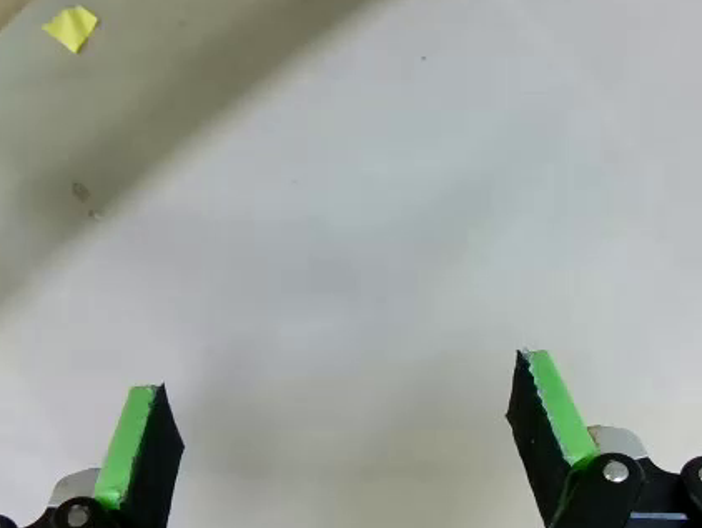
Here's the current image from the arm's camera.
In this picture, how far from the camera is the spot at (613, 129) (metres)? 0.23 m.
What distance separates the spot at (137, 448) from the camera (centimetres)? 11 cm.
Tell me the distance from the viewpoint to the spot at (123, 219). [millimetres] 243 mm.
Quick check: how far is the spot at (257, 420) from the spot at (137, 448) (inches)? 5 in.
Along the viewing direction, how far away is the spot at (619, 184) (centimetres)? 23 cm.
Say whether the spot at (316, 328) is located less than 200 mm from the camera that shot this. No.
